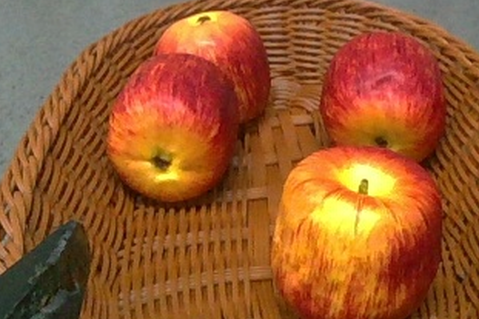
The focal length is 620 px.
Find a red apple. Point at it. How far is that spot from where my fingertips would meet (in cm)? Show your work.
Where the fingertips would meet: at (335, 231), depth ~ 10.2 cm
Red apple: at (382, 99), depth ~ 31.5 cm
Forward = object depth - fingertip depth = 31.5 - 10.2 = 21.3 cm
Right of the fingertips ~ 4.3 cm
Down from the fingertips ~ -2.3 cm
Straight-line distance = sqrt(forward**2 + right**2 + down**2) = sqrt(21.3**2 + 4.3**2 + (-2.3)**2) = 21.9 cm
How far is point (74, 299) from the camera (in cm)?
9.3
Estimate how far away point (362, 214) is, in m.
0.222
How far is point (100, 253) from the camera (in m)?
0.281
